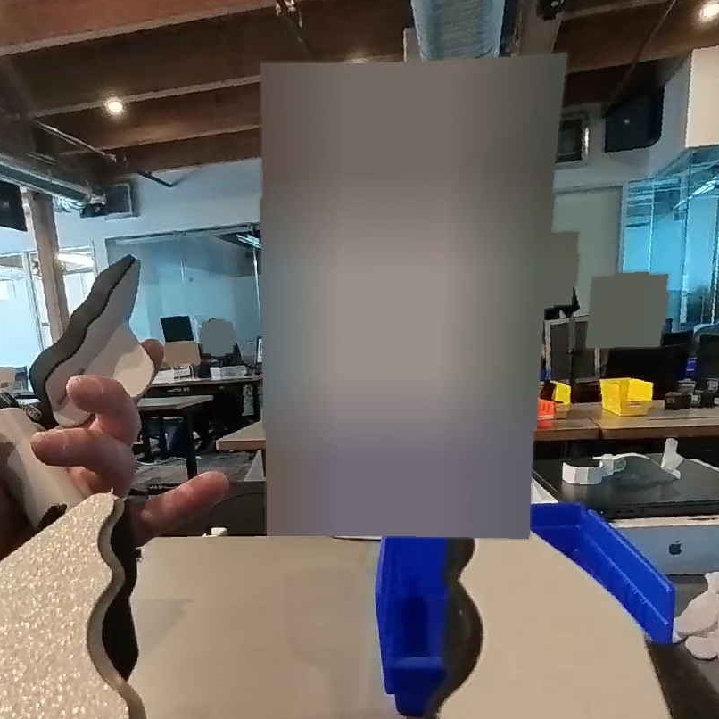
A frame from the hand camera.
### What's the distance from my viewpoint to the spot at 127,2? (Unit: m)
5.105 m

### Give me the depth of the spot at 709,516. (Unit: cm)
80.8 cm

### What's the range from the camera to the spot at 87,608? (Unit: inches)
3.5 in

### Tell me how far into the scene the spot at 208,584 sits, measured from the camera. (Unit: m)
0.856 m

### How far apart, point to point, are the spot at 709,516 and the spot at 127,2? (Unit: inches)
204.8 in

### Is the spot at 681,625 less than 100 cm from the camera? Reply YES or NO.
YES

